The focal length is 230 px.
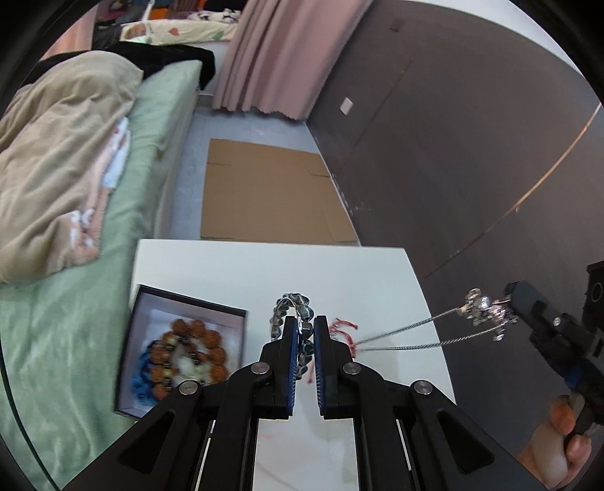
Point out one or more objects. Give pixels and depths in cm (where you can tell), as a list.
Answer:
- white desk (340, 276): 33.6 cm
- dark beaded bracelet (293, 308)
- silver chain (420, 347)

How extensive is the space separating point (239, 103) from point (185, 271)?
1.503 meters

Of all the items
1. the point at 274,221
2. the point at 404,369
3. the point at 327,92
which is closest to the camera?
the point at 404,369

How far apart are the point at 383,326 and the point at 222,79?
1.518 m

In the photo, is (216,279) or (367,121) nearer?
(216,279)

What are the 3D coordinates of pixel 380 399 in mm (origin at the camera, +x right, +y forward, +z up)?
(24, 62, -43)

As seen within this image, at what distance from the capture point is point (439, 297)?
685mm

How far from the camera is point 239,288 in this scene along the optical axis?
0.881ft

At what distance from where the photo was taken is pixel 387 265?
383mm

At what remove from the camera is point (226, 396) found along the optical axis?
0.062 m

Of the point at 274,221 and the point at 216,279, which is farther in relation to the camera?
the point at 274,221

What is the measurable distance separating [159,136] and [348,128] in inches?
40.44

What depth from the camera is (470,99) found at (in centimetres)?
48.0

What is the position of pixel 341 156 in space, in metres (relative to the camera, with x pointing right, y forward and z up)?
(0.208, 1.184, 0.591)

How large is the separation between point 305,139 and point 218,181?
0.776m

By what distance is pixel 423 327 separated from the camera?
0.342m

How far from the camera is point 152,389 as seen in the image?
153 mm

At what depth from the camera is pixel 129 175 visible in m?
0.290
